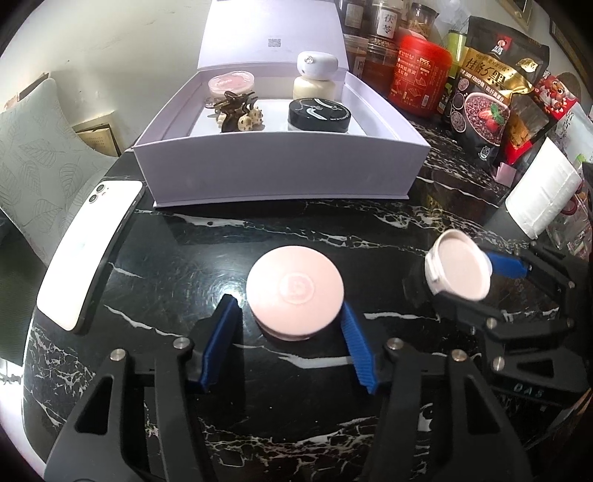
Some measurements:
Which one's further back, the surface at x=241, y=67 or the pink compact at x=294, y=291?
The surface at x=241, y=67 is farther.
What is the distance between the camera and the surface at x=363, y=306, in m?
That's 0.131 m.
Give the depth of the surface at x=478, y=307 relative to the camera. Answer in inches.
About 3.7 in.
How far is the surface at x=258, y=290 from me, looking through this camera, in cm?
10.8 cm or so.
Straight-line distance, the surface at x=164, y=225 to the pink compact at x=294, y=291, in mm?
Best guess: 116 mm.
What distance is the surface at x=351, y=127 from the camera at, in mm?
257 mm from the camera.
